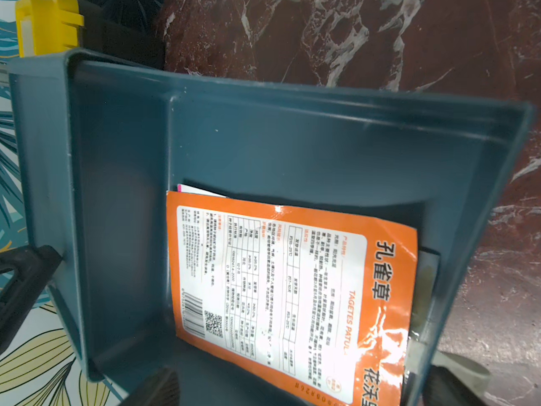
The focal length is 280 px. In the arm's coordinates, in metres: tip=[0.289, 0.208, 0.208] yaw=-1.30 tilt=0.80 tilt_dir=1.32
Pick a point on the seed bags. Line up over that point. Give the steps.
Seed bags: pixel (285, 303)
Going straight down, the gripper lands at: (379, 322)
Gap right in the picture ≈ -0.051 m
Gap up in the picture ≈ 0.000 m
Picture right, in the arm's axes = (cos(yaw), sin(yaw)) = (cos(-1.30), sin(-1.30)) = (0.267, -0.964)
Picture up, in the arm's axes = (-sin(yaw), cos(yaw)) = (0.964, 0.267)
Move = gap right × picture right + gap up × picture up = -0.051 × (0.267, -0.964) + 0.000 × (0.964, 0.267) = (-0.014, 0.049) m
New position = tip + move = (0.289, 0.208) + (-0.014, 0.049) = (0.275, 0.257) m
Distance to move = √((-0.014)² + 0.049²) = 0.051 m
Already lined up (within 0.02 m)? 0.051 ≥ 0.02, so no
